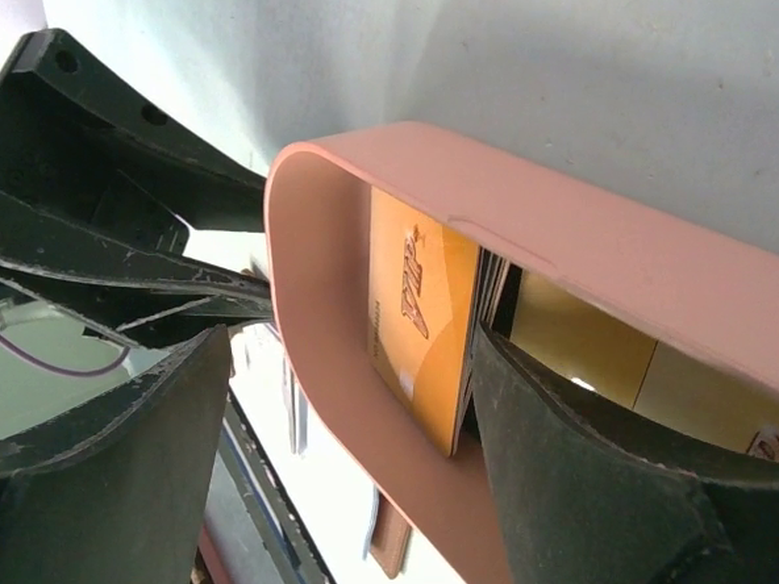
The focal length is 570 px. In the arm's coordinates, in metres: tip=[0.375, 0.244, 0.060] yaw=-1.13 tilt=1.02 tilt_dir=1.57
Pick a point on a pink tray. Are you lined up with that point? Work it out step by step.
Pink tray: pixel (774, 320)
Spot straight below the gripper: (423, 308)
Offset right in the picture ~ 0.080 m
Offset up in the picture ~ 0.042 m (measured parallel to the ground, though from here the point appears below the landing spot)
Picture right, in the arm's axes = (cos(yaw), sin(yaw)) = (cos(-1.13), sin(-1.13)) = (0.427, -0.904)
Picture up, in the arm's axes = (-sin(yaw), cos(yaw)) = (0.904, 0.427)
Move = offset right * picture right + offset up * picture up = 0.080 * (0.427, -0.904) + 0.042 * (0.904, 0.427) = (0.072, -0.054) m
Target = tip + move = (0.375, 0.244) + (0.072, -0.054) = (0.447, 0.190) m
Length of the move = sqrt(0.072**2 + (-0.054)**2) = 0.090 m
Lined up (within 0.02 m)? 0.090 >= 0.02, so no
